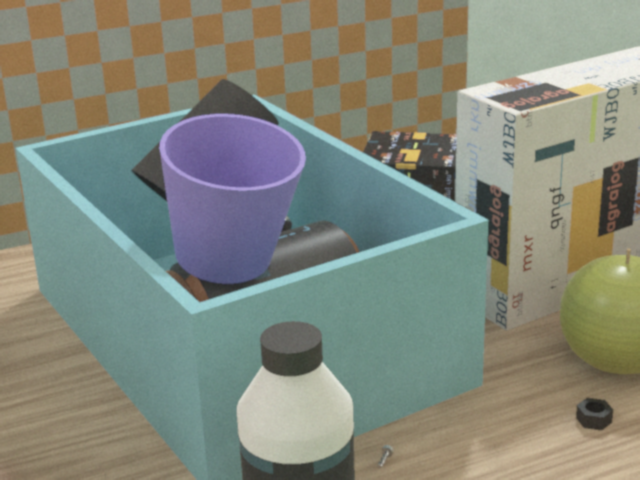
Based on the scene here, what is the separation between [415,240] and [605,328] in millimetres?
142

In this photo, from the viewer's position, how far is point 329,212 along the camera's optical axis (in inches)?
32.58

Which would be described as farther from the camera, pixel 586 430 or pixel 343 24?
pixel 343 24

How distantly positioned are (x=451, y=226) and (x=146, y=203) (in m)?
0.304

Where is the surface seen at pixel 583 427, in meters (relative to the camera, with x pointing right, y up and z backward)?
(0.162, -0.115, -0.680)

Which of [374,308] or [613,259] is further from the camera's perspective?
[613,259]

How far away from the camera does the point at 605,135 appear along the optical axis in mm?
767

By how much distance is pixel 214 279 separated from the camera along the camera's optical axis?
2.261 ft

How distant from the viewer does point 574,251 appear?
2.604 feet

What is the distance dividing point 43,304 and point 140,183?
0.393 ft

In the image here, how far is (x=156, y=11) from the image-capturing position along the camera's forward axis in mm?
1143

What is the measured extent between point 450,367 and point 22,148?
1.162ft

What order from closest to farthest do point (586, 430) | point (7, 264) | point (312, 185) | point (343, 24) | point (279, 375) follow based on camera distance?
1. point (279, 375)
2. point (586, 430)
3. point (312, 185)
4. point (7, 264)
5. point (343, 24)

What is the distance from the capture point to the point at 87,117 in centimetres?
115.6

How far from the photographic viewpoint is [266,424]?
20.85 inches

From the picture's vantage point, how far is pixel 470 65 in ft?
11.771

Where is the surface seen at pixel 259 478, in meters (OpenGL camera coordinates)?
(-0.030, -0.117, -0.543)
